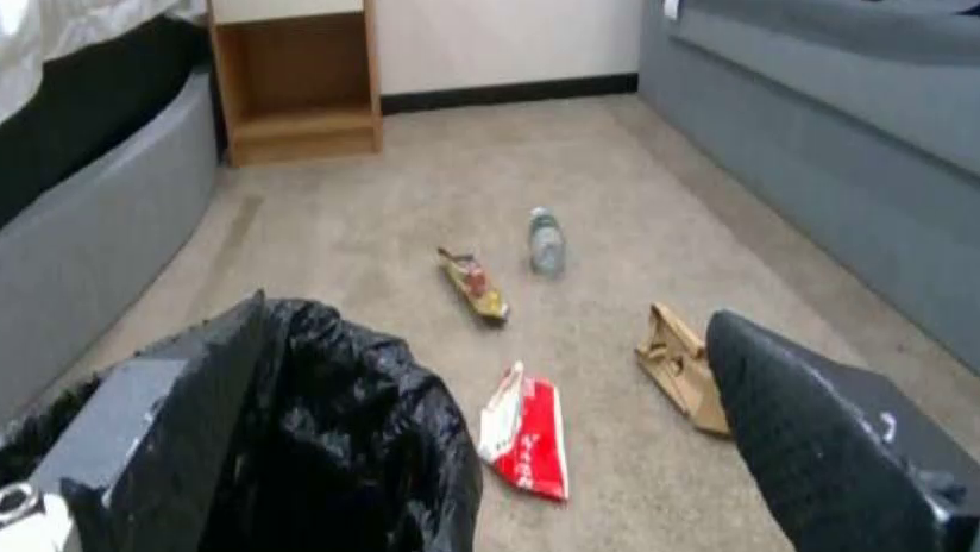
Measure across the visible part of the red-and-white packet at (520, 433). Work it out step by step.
True size ≈ 14.5 cm
Opposite edges: (513, 366), (526, 490)
Size in pixels = √((526 − 513)² + (490 − 366)²) = 125 px
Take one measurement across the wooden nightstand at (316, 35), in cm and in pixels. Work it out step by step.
True size ≈ 45.2 cm
Opposite edges: (213, 45), (373, 31)
Size in pixels = √((373 − 213)² + (45 − 31)²) = 161 px
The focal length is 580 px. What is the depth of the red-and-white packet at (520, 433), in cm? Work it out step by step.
Depth = focal length × true size / size in pixels = 580 × 14.5 / 125 = 67.3 cm
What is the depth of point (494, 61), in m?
1.804
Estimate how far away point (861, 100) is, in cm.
87.0
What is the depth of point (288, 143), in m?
1.536
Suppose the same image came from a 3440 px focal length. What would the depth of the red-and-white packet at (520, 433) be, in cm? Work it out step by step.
Depth = focal length × true size / size in pixels = 3440 × 14.5 / 125 = 399.0 cm
